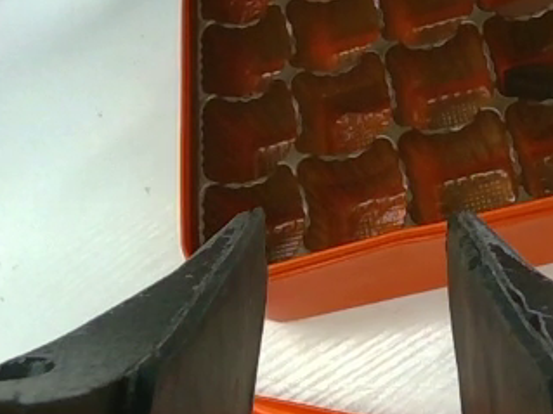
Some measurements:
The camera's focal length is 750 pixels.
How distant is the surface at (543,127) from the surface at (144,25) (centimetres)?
25.4 cm.
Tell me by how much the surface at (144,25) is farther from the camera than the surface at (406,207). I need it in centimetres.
13.3 cm.
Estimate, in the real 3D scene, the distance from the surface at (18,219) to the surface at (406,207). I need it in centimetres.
22.7 cm.
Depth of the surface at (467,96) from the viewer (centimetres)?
32.7 cm.
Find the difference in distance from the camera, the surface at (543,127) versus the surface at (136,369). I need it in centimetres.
21.7 cm.
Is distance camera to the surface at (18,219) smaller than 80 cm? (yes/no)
Yes.
